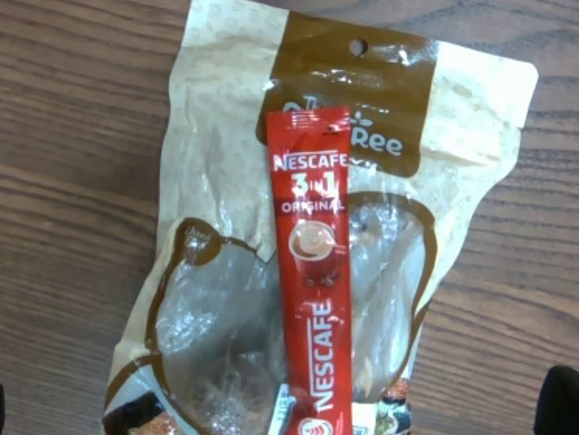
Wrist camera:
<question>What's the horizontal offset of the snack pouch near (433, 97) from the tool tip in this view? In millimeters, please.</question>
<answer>75 to the right</answer>
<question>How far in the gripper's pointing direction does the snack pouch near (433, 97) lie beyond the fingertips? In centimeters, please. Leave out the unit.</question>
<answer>14.7</answer>
